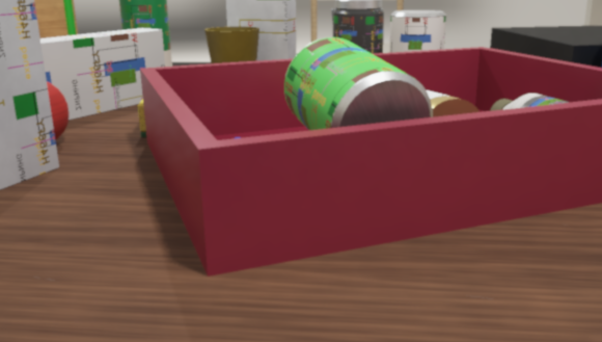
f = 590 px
[request] Depth difference? point <444, 88> vs. point <345, 164>. [cm]
[reply] The camera's distance to point <444, 88> is greater than its distance to point <345, 164> by 34.7 centimeters.
[request] Depth difference? point <214, 46> vs. point <8, 49>. [cm]
[reply] The camera's distance to point <214, 46> is greater than its distance to point <8, 49> by 31.5 centimeters.
[request] Depth difference? point <489, 68> vs. point <436, 150>. [cm]
[reply] The camera's distance to point <489, 68> is greater than its distance to point <436, 150> by 31.6 centimeters.
[request] Is point <56, 108> in front of the can at pixel <350, 87>, as seen from the camera? (yes/no)
[reply] no
[request] How far does point <489, 68> sit from the can at pixel <350, 87> (cm)?
[reply] Taking depth into account, the can at pixel <350, 87> and point <489, 68> are 36.9 centimeters apart.
[request] Give an estimate of the distance between point <8, 49> and point <444, 88>. [cm]
[reply] Going straight from point <8, 49> to point <444, 88> covers 45.7 centimeters.
